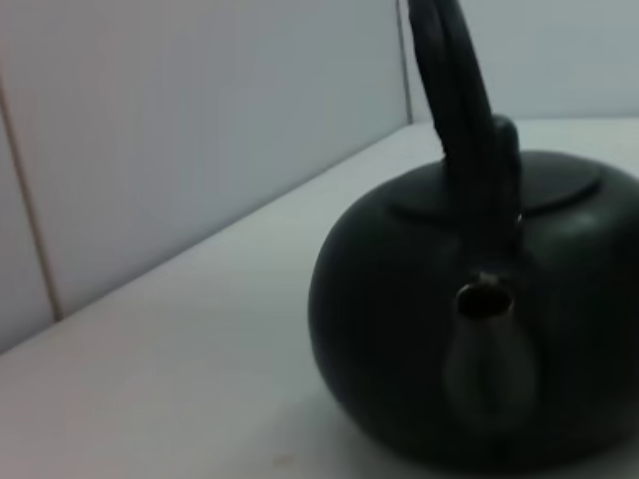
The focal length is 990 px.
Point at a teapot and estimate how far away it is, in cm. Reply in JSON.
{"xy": [504, 295], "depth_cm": 25.0}
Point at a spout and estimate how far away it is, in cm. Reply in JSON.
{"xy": [489, 365], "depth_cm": 26.9}
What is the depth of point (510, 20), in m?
0.79
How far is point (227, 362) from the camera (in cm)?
44.0
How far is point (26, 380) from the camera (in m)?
0.45
